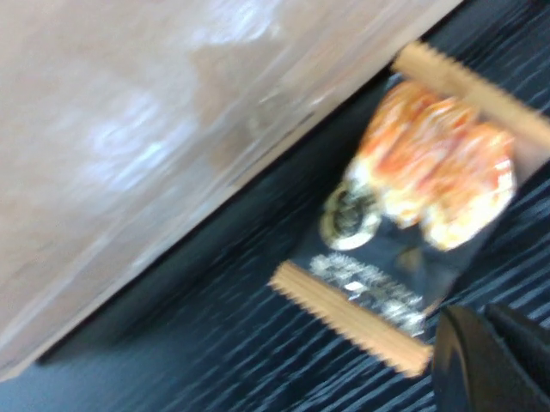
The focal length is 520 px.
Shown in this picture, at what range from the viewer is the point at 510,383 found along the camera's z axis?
80 millimetres

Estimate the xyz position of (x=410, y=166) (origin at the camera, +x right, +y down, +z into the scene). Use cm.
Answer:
(4.3, -1.4, 16.1)

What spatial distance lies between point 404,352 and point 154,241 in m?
0.092

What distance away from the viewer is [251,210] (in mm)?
199

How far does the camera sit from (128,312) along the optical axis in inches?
8.44

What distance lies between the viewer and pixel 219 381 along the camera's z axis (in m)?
0.200

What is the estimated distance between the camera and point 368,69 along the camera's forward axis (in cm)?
17.5

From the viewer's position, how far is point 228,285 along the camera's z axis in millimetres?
201

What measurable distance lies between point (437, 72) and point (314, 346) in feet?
0.340

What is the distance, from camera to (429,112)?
16.2 centimetres

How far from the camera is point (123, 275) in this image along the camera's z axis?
0.630ft

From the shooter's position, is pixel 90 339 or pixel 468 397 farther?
pixel 90 339

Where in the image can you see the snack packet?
[414,225]

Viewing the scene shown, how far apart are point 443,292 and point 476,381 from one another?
0.087 m

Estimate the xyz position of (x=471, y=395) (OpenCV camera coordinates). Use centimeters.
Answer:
(3.0, 2.7, 7.8)

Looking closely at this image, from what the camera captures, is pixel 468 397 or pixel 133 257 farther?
pixel 133 257

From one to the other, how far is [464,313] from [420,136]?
72 millimetres
